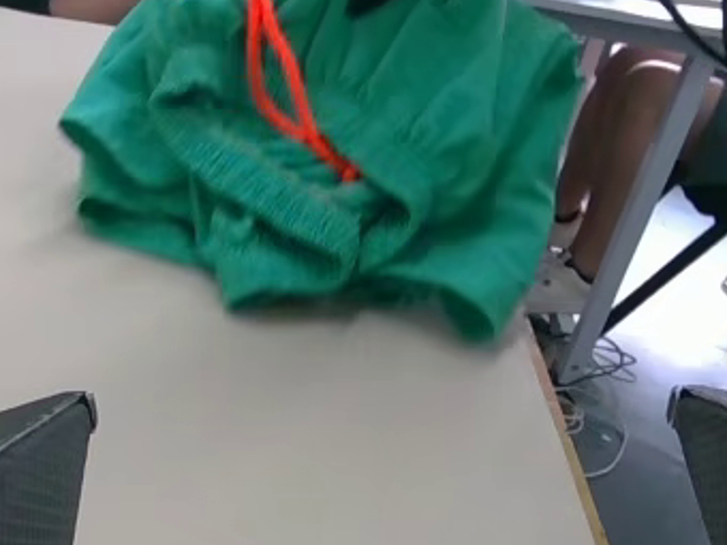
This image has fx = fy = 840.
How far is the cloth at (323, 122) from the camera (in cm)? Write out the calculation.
Physical span ≈ 22.7 cm
Opposite edges: (128, 17), (544, 241)
Span in the image = √((544 − 128)² + (241 − 17)²) = 472 px
Distance from the camera = focal length × physical span / span in the image = 840 × 22.7 / 472 = 40.4 cm
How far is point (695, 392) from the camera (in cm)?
9.3
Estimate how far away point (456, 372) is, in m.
0.338
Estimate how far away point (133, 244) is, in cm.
37.2
